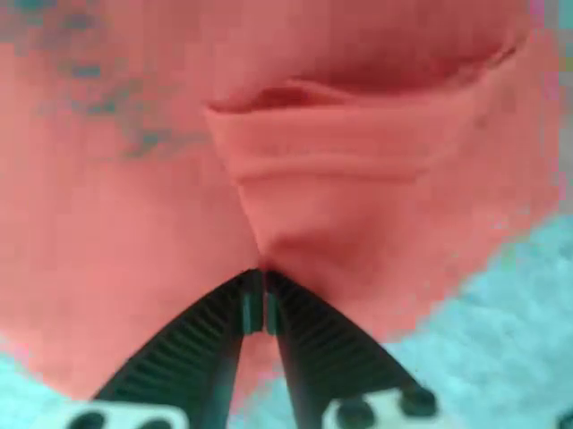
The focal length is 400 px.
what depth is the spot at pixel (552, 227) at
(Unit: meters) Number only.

0.134

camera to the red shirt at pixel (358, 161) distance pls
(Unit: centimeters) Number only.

12.0

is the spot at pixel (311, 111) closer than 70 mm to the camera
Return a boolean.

False

